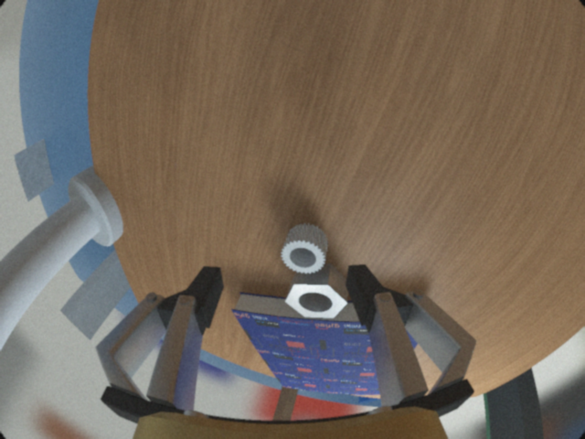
Question: What's the spatial distance between the nut at (x=321, y=283) and pixel (x=92, y=82)? Reply in plain English.
Answer: The estimated distance from pixel (x=92, y=82) to the nut at (x=321, y=283) is 24cm.

Question: What's the spatial distance between the gear at (x=302, y=255) and the book at (x=310, y=346)? Reply in plain English.
Answer: The estimated distance from the book at (x=310, y=346) to the gear at (x=302, y=255) is 11cm.

Question: What's the spatial distance between pixel (x=130, y=80) and pixel (x=132, y=187)? Reply in plain English.
Answer: The estimated distance from pixel (x=132, y=187) to pixel (x=130, y=80) is 9cm.

Question: What's the spatial distance between pixel (x=342, y=145) and pixel (x=226, y=33)? Reply in plain English.
Answer: The estimated distance from pixel (x=226, y=33) to pixel (x=342, y=145) is 9cm.

Question: What's the spatial distance between pixel (x=173, y=208) and pixel (x=207, y=426)? Reply in plain English.
Answer: The estimated distance from pixel (x=207, y=426) to pixel (x=173, y=208) is 16cm.

Question: What's the z-distance of pixel (x=226, y=33) from the camera? Reply in plain English.
Answer: The camera sees pixel (x=226, y=33) at a depth of 8cm.

Question: How far away does the nut at (x=321, y=283) sit from the point where this was shot? Reply in plain English.
Answer: The image puts the nut at (x=321, y=283) at a depth of 14cm.

Question: Check if the book at (x=310, y=346) is closer to camera than the gear at (x=302, y=255). Answer yes or no.
Answer: no

